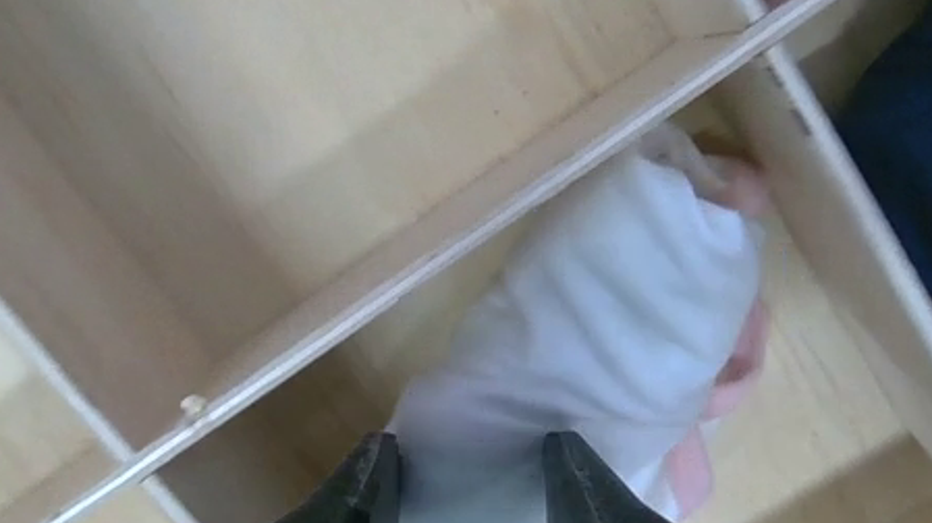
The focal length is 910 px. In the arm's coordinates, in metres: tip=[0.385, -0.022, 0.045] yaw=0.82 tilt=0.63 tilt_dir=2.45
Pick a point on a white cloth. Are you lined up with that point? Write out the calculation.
White cloth: at (598, 333)
Going straight down, the gripper lands at: (474, 449)
Offset right in the image ≈ 0.019 m
Offset up in the image ≈ 0.022 m
Image right, in the arm's axes = (cos(yaw), sin(yaw)) = (cos(0.82), sin(0.82)) = (0.682, 0.731)
Image up, in the arm's axes = (-sin(yaw), cos(yaw)) = (-0.731, 0.682)
Move = offset right × image right + offset up × image up = 0.019 × (0.682, 0.731) + 0.022 × (-0.731, 0.682) = (-0.003, 0.029) m
New position = tip + move = (0.385, -0.022) + (-0.003, 0.029) = (0.382, 0.007) m
Length of the move = √((-0.003)² + 0.029²) = 0.029 m
Lined up (within 0.02 m)? 0.029 ≥ 0.02, so no
